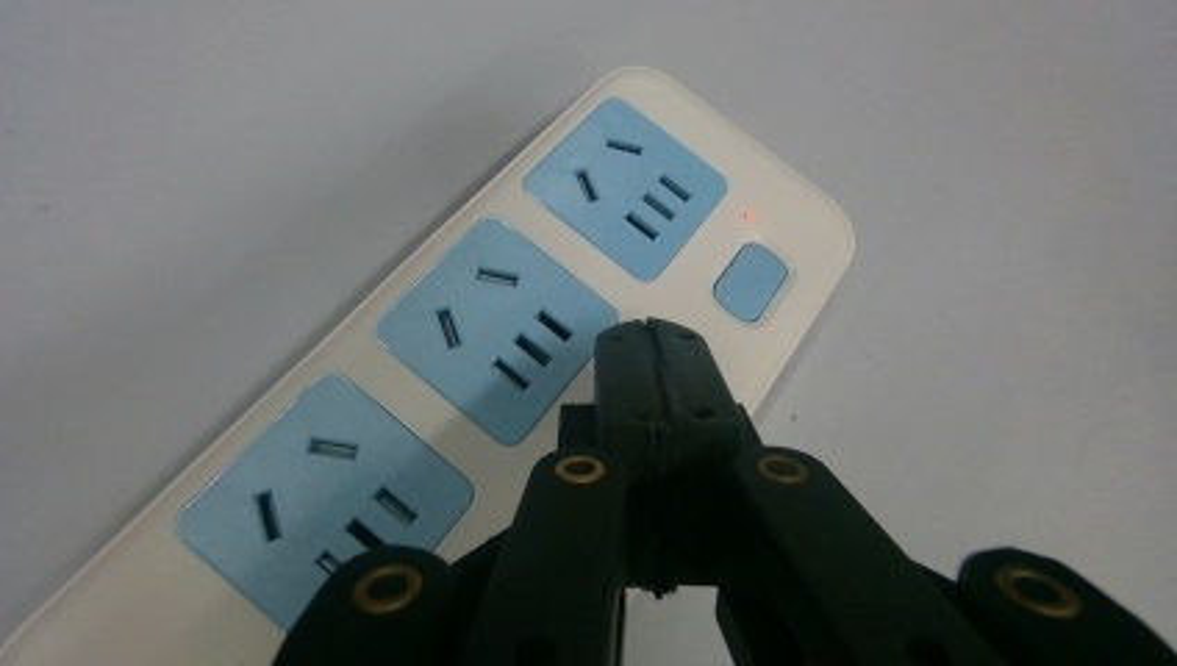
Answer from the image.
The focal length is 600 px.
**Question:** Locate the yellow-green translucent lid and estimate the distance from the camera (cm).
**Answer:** Can't see any yellow-green translucent lid

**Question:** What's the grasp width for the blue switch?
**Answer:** 1.2 cm

